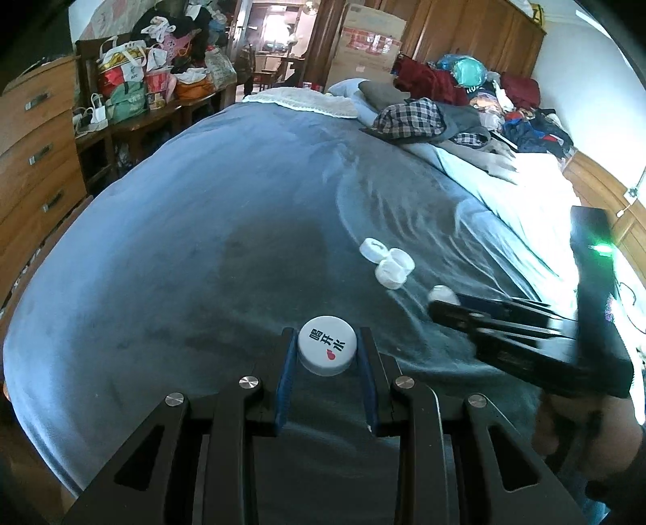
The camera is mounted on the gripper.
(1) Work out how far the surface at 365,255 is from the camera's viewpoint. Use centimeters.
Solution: The estimated depth of the surface at 365,255 from the camera is 24.9cm.
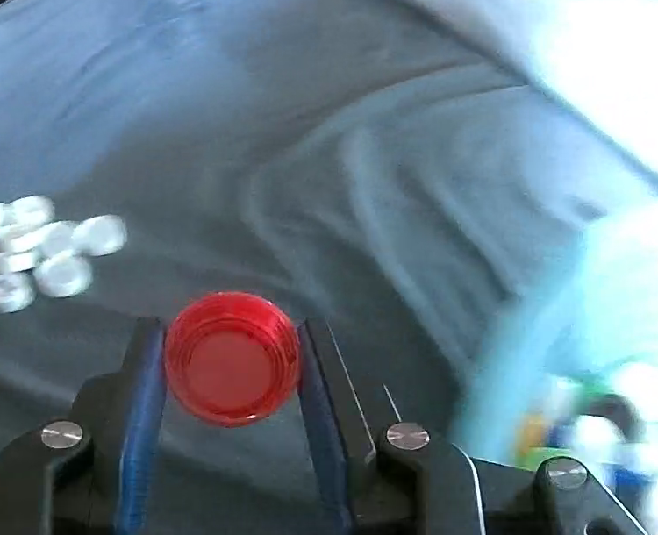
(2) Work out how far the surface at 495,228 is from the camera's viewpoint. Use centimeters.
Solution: The estimated depth of the surface at 495,228 from the camera is 40.7cm.
